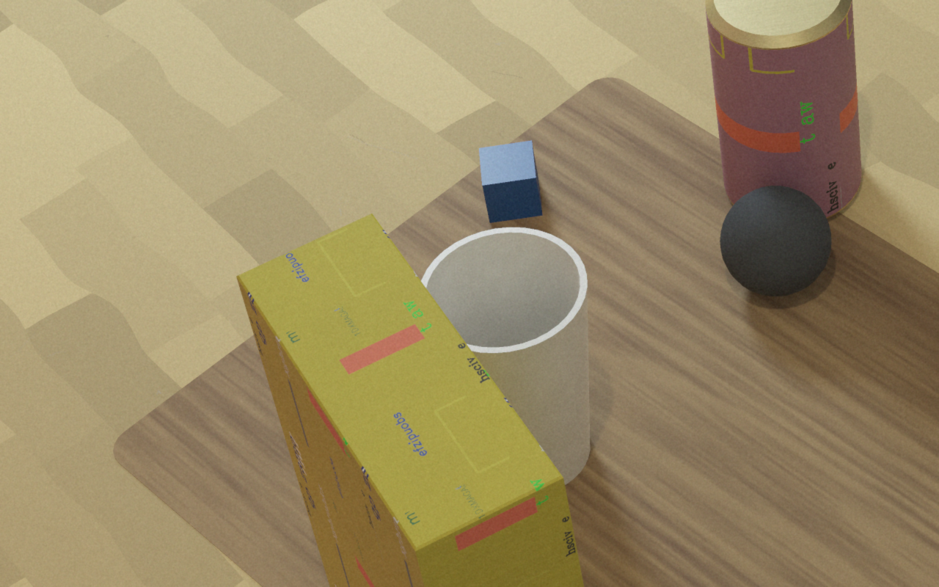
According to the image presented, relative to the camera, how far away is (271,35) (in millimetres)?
1439

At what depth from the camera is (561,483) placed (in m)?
0.924

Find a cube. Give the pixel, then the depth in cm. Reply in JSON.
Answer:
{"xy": [510, 181], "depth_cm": 130.0}

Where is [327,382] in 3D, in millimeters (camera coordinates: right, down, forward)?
(-51, 32, 967)

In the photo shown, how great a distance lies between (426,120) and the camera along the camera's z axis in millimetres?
1376

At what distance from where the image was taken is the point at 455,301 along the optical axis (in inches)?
46.18

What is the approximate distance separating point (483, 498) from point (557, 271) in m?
0.258

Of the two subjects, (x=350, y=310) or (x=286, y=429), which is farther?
(x=286, y=429)

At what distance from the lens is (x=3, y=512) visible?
1238 millimetres

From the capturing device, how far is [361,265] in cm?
100.5

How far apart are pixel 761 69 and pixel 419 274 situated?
201 millimetres

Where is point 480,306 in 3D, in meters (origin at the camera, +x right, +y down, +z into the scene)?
(0.005, 0.006, 1.185)

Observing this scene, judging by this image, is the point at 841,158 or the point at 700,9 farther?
the point at 700,9

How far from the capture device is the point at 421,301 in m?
0.988

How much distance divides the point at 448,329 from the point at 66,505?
12.78 inches

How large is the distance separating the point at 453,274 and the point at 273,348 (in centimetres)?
17.7

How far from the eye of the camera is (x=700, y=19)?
1398 millimetres

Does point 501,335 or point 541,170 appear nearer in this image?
point 501,335

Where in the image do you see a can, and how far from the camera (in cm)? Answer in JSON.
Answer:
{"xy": [786, 97], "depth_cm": 122.2}
